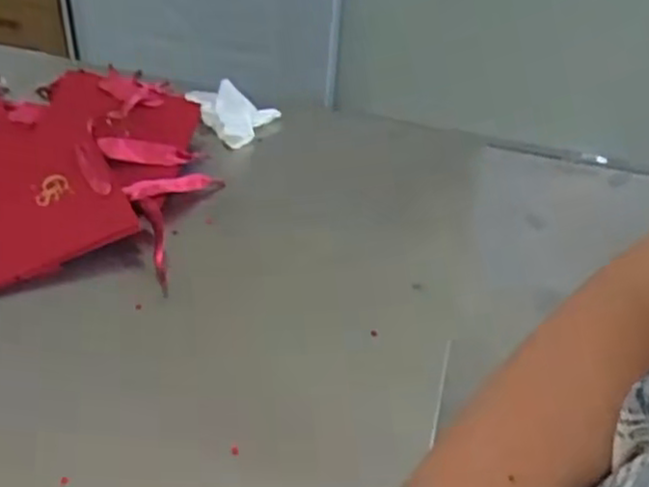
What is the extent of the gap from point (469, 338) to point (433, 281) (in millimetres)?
69

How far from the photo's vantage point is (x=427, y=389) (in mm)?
741

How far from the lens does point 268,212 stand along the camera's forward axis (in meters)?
0.670

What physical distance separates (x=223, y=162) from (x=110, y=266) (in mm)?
161

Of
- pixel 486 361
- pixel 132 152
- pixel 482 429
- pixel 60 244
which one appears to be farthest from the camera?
pixel 486 361

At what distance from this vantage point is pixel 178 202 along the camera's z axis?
666 millimetres

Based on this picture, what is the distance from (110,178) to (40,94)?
22.4 centimetres

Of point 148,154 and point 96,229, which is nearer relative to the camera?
point 96,229

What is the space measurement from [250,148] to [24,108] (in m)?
0.227

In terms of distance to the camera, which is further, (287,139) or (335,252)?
(287,139)

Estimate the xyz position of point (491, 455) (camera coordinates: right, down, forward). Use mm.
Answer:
(69, 88, 319)

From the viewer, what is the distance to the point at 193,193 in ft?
2.189

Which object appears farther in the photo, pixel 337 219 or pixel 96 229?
pixel 337 219

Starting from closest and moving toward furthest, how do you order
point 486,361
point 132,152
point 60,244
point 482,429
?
point 482,429
point 60,244
point 132,152
point 486,361

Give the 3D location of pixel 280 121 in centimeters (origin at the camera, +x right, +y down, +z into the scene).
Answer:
(-4.8, -13.1, 77.9)

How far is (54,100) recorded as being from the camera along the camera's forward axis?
0.726 metres

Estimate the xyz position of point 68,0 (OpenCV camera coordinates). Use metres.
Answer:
(-0.755, -0.719, 2.087)

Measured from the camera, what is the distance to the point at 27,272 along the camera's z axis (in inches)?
22.60

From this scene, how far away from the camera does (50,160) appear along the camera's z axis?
0.625 metres

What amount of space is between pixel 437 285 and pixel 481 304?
0.050 meters

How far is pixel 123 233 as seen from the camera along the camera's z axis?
60.4cm

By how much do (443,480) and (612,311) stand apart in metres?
0.100

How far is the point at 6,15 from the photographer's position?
2.218 m
